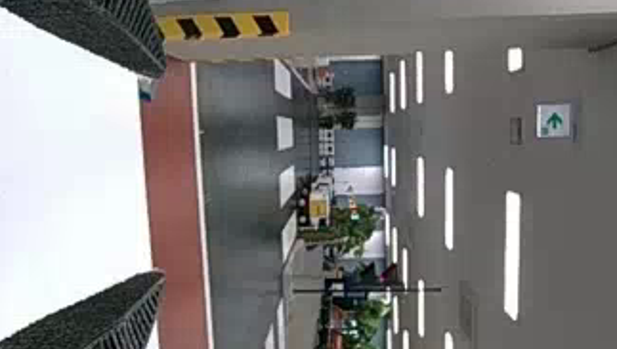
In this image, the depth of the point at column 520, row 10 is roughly 1.877 m.
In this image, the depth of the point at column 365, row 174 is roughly 11.712 m.
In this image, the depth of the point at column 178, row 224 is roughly 2.708 m.
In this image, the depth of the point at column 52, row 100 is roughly 0.366 m.
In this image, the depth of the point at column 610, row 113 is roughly 2.466 m.
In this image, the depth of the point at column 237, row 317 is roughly 4.014 m.
